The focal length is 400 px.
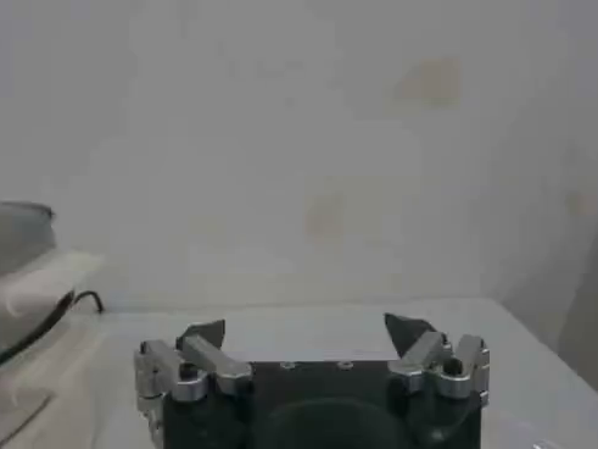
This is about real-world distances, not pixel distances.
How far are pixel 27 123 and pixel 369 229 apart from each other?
1.671 ft

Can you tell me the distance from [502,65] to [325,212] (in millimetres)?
303

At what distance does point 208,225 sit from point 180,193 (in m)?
0.061

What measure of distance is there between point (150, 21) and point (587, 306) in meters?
0.763

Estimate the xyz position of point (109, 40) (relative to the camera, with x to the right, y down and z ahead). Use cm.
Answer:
(-24.9, -24.0, 51.3)

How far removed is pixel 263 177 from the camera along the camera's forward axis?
566mm

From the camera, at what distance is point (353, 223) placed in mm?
586

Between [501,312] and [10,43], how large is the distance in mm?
763

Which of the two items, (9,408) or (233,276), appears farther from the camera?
(233,276)

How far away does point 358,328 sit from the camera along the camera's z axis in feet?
1.785

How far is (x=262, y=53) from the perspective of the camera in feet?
1.701

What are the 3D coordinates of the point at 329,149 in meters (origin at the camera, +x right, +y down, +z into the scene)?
(0.042, -0.104, 0.555)

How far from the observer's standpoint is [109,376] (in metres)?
0.468

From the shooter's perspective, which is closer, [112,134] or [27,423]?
[27,423]

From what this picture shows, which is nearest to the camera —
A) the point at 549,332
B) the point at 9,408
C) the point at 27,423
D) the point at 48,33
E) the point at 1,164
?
the point at 9,408

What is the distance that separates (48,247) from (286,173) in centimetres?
33.0

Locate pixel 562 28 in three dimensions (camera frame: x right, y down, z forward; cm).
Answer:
(33.6, -25.0, 51.5)

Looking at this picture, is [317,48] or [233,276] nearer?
[317,48]

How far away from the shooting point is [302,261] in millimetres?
602

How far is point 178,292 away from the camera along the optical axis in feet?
2.021

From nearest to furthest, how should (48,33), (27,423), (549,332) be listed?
(27,423) → (48,33) → (549,332)

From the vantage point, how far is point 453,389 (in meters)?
0.121

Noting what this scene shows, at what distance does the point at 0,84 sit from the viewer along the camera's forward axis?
528mm
